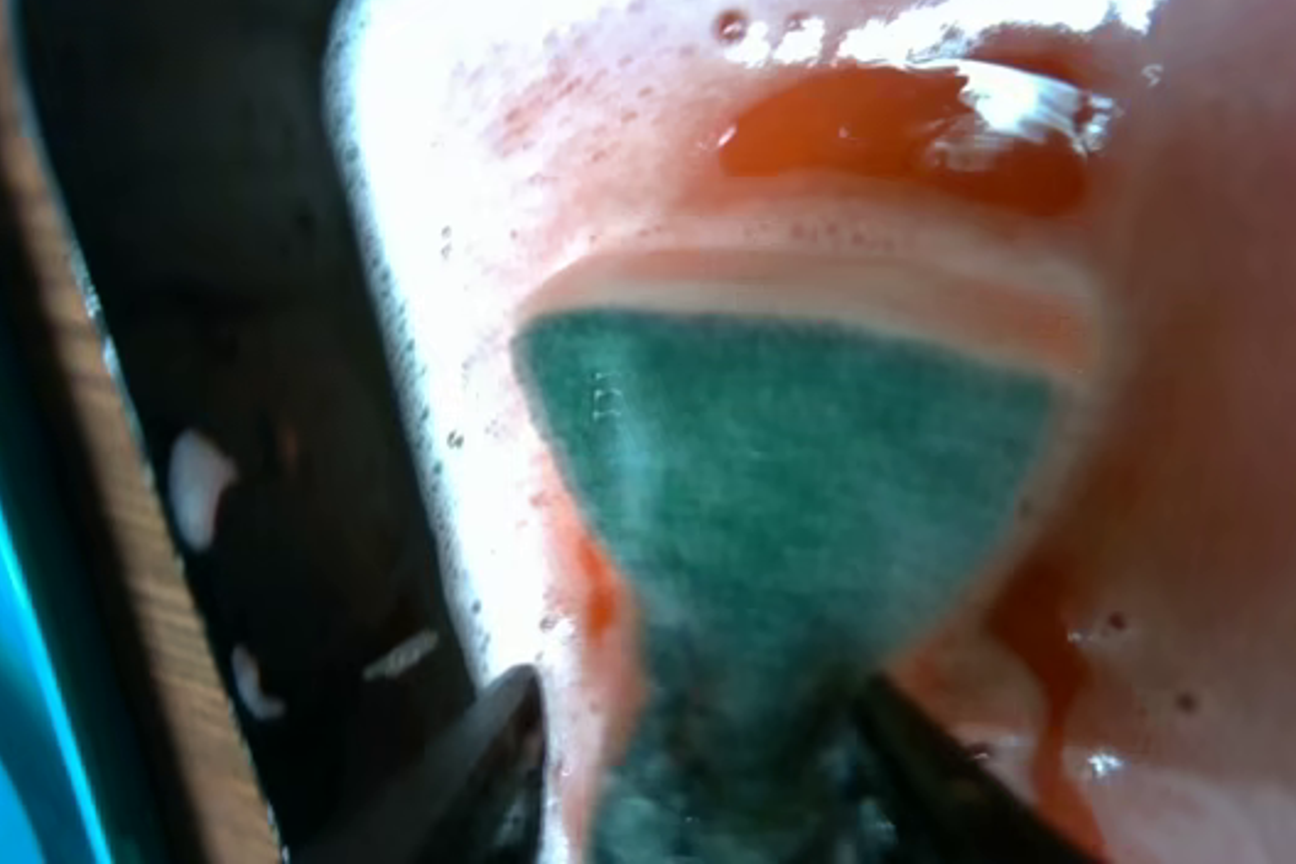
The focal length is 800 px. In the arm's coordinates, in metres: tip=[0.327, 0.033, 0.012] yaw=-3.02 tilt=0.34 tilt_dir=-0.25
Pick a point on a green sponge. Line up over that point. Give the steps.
Green sponge: pixel (794, 457)
Where the gripper would land: (691, 710)
Error right in the picture ≈ 0.011 m
Error up in the picture ≈ 0.036 m
Picture right, in the arm's axes = (cos(yaw), sin(yaw)) = (cos(-3.02), sin(-3.02)) = (-0.993, -0.121)
Picture up, in the arm's axes = (-sin(yaw), cos(yaw)) = (0.121, -0.993)
Move = error right × picture right + error up × picture up = 0.011 × (-0.993, -0.121) + 0.036 × (0.121, -0.993) = (-0.007, -0.037) m
New position = tip + move = (0.327, 0.033) + (-0.007, -0.037) = (0.320, -0.004) m
Length of the move = √((-0.007)² + (-0.037)²) = 0.038 m
Lined up already (within 0.02 m)? 0.038 ≥ 0.02, so no
